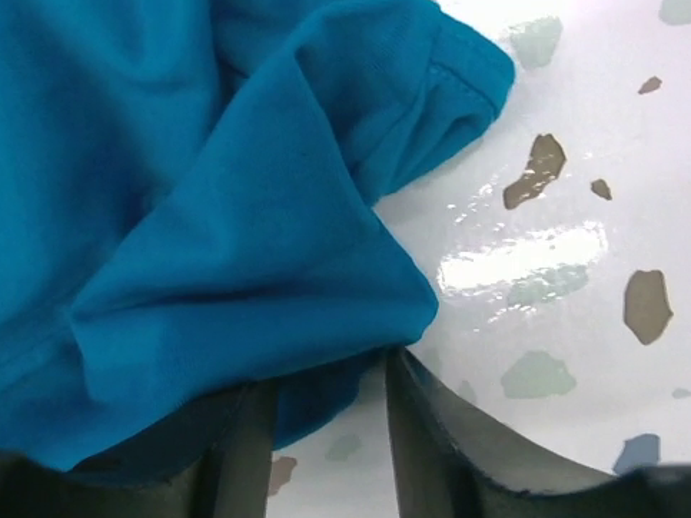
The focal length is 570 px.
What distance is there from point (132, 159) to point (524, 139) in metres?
0.094

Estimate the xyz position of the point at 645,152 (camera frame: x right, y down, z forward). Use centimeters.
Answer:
(7.3, -2.6, 13.8)

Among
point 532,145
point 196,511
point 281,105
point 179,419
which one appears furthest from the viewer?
point 532,145

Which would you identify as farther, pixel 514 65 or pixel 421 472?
pixel 514 65

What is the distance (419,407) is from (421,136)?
0.062 metres

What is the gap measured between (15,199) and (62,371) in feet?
0.143

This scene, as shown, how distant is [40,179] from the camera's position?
127 millimetres

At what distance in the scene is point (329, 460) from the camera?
0.159 meters

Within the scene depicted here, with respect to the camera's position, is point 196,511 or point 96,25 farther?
point 96,25

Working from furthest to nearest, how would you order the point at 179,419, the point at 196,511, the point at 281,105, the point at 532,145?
1. the point at 532,145
2. the point at 281,105
3. the point at 179,419
4. the point at 196,511

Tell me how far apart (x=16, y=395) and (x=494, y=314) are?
12.5cm

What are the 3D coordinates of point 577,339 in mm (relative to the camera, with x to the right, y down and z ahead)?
(62, 22, 150)

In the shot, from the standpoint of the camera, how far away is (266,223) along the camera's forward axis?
120mm

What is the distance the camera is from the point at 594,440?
156 mm

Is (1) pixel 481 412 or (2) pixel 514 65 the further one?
(2) pixel 514 65

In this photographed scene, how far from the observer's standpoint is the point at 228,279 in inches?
4.80

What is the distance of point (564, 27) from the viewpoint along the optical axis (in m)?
0.132

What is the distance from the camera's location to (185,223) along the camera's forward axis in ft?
0.402

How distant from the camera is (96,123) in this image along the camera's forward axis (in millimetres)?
129

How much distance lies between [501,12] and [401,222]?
53mm

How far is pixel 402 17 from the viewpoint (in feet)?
0.393

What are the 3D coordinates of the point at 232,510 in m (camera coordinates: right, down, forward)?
(-0.018, 0.040, 0.087)
